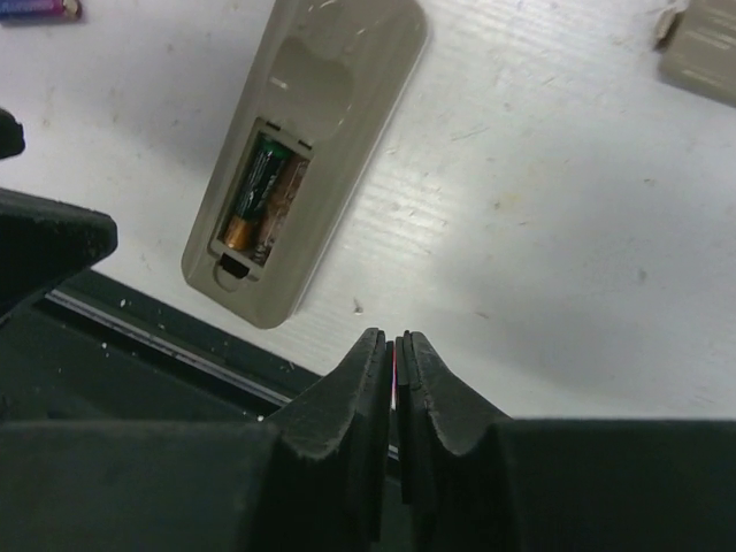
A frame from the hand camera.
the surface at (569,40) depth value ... 15.4 cm.
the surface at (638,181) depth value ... 16.0 cm.
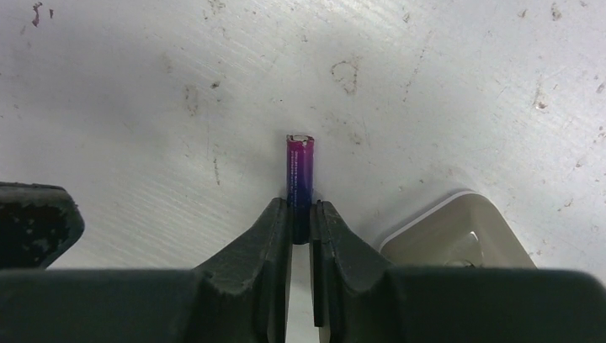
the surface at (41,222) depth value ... 6.8 cm.
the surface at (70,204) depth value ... 7.3 cm.
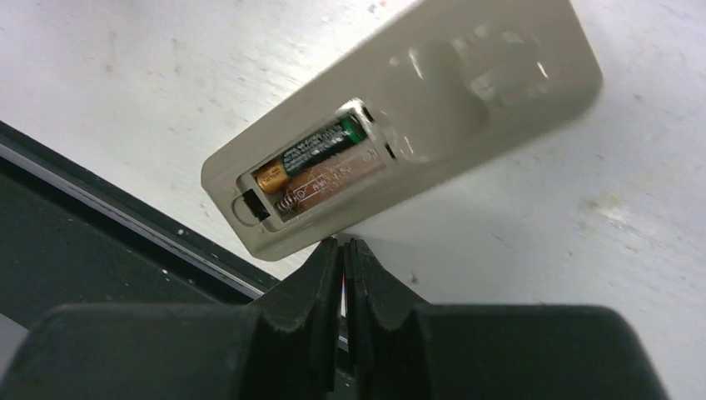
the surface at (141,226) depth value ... 19.4 cm.
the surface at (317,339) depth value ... 8.3 cm.
